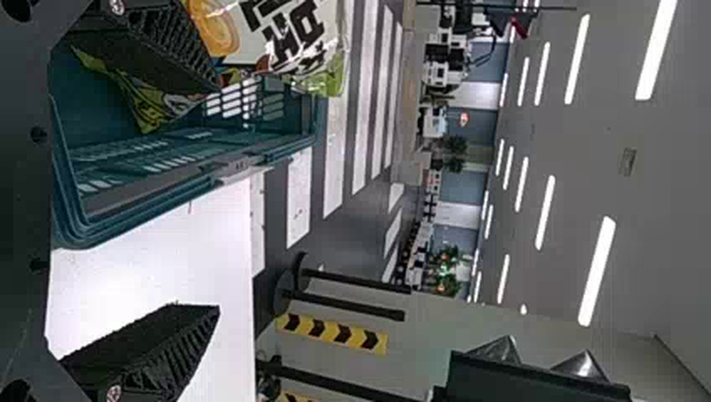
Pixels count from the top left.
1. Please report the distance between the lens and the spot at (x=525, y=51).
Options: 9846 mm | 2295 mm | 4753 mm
9846 mm
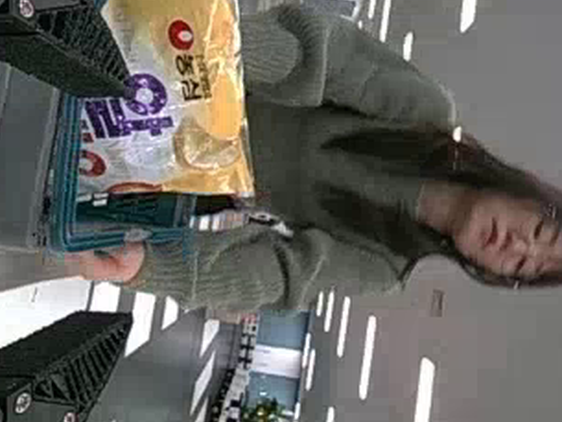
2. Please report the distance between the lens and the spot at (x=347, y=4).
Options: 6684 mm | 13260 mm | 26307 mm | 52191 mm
13260 mm
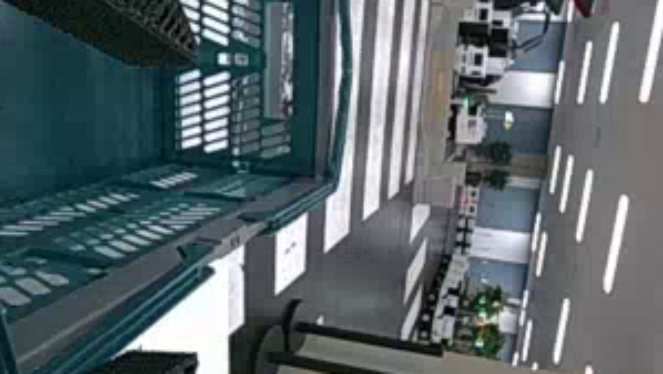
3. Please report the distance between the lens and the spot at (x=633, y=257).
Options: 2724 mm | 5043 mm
5043 mm
